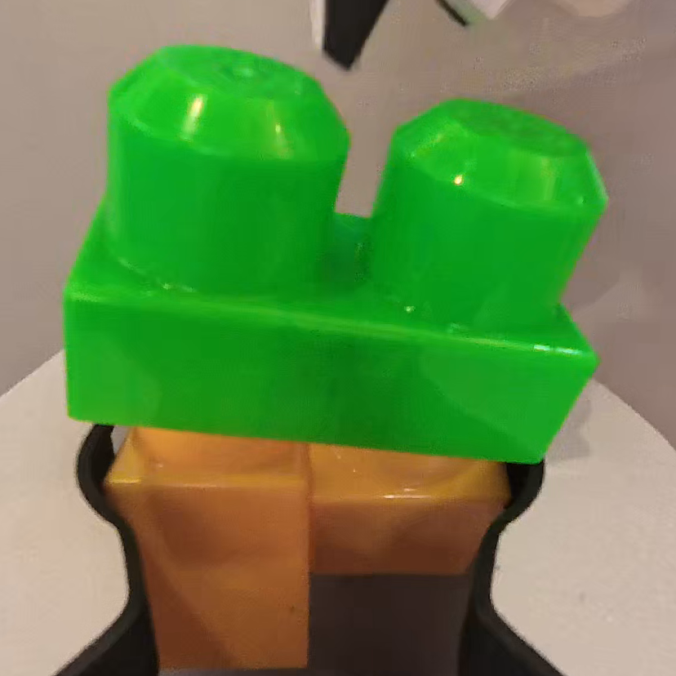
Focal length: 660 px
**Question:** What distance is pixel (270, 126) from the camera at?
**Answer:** 6.8 cm.

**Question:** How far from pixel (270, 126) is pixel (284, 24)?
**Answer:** 17.5 cm.

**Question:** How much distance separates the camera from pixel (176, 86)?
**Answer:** 6.9 cm.

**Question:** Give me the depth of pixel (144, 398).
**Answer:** 8.0 cm.

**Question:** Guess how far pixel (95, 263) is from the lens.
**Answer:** 7.7 cm.

